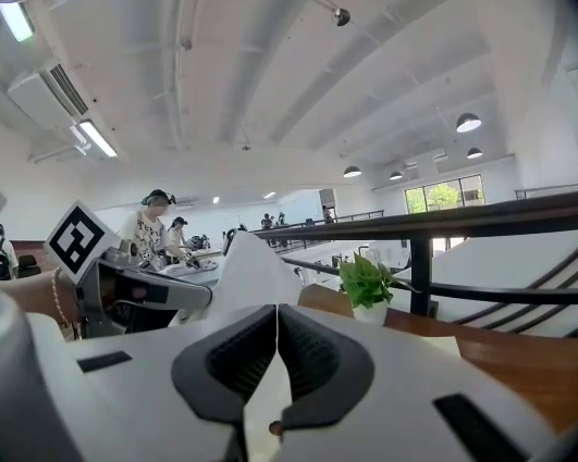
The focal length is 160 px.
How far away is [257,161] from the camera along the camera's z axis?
4.120 m

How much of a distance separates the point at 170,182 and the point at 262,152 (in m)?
2.527

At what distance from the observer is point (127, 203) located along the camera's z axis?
3.020 meters

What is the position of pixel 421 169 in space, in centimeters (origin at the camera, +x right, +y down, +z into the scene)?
(436.4, -197.7, 444.2)

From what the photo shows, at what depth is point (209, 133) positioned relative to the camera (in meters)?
3.246

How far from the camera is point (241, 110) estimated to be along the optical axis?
9.342 feet

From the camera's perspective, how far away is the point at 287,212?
5123 millimetres

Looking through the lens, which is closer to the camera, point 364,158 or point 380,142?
point 380,142

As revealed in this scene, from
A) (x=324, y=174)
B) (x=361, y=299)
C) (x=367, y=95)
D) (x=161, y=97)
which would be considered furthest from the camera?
(x=324, y=174)

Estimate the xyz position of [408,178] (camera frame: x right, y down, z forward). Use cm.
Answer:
(410.9, -174.4, 487.2)

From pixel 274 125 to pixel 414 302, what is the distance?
4.213 m

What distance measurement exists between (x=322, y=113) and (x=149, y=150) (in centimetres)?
426.0

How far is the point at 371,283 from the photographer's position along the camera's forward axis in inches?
14.67

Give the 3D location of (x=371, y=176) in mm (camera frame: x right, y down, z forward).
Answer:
(3044, -1966, 5579)

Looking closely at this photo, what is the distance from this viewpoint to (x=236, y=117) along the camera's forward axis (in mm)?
3030

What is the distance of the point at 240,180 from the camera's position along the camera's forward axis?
4027 mm

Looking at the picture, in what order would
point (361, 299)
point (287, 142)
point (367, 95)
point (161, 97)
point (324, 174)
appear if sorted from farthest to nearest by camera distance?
point (324, 174), point (287, 142), point (367, 95), point (161, 97), point (361, 299)

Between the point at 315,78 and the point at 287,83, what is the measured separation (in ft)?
1.708

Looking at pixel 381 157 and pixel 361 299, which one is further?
pixel 381 157

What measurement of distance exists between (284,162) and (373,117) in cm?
262.4

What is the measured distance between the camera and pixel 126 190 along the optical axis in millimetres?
2961

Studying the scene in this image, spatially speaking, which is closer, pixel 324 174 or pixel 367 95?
pixel 367 95

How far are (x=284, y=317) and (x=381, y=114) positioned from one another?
16.029ft
